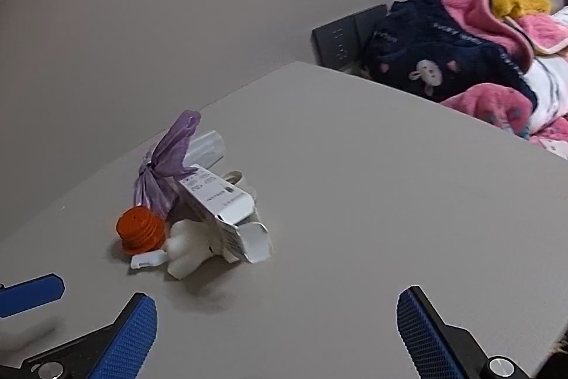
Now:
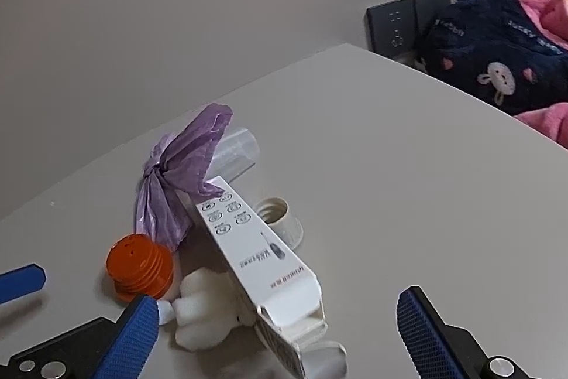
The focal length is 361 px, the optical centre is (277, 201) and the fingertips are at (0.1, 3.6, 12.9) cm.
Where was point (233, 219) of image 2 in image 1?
[203, 182]
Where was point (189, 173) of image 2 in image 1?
[173, 160]
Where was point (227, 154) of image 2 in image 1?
[200, 150]
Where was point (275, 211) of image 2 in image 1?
[235, 181]
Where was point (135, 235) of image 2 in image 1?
[136, 207]
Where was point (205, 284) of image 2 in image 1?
[187, 227]
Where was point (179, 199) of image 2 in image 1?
[167, 182]
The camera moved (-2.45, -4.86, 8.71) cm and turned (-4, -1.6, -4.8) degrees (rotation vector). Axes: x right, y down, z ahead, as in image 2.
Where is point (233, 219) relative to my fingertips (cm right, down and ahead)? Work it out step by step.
Same point in image 1: (203, 182)
Lens distortion: small
Without the rotation = (203, 182) rotated by (4, 1.6, 4.8) degrees = (216, 151)
Shift in y = 151 - 219 = -68 px
Pixels from centre = 151 - 201 = -50 px
Depth = (focal length · move down - pixels from centre · move ahead) / shift = (361 · (-4.86) - (-50) · 8.71) / (-68) = (-1754.46 - (-435.5)) / (-68) = -1318.96 / (-68) = 19.4 cm
Right of the camera = (x - centre x) · depth / focal length = (233 - 277) · 19.4 / 361 = -2.4 cm
Down from the camera = (y - centre y) · depth / focal length = (219 - 201) · 19.4 / 361 = 1.0 cm
From the fingertips = (right, down, depth) - fingertips = (-2.4, 1.0, 19.4) - (0.1, 3.6, 12.9) = (-2.5, -2.6, 6.5) cm
Between the fingers? no
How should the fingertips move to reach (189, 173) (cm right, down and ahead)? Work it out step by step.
Same point in image 1: (173, 160)
Lens distortion: small
Without the rotation = (173, 160) rotated by (4, 1.6, 4.8) degrees = (188, 126)
Shift in y = 126 - 173 = -47 px
Pixels from centre = 126 - 201 = -75 px
Depth = (focal length · move down - pixels from centre · move ahead) / shift = (361 · (-4.86) - (-75) · 8.71) / (-47) = (-1754.46 - (-653.25)) / (-47) = -1101.21 / (-47) = 23.4 cm
Right of the camera = (x - centre x) · depth / focal length = (189 - 277) · 23.4 / 361 = -5.7 cm
Down from the camera = (y - centre y) · depth / focal length = (173 - 201) · 23.4 / 361 = -1.8 cm
From the fingertips = (right, down, depth) - fingertips = (-5.7, -1.8, 23.4) - (0.1, 3.6, 12.9) = (-5.8, -5.4, 10.5) cm
Between the fingers? no
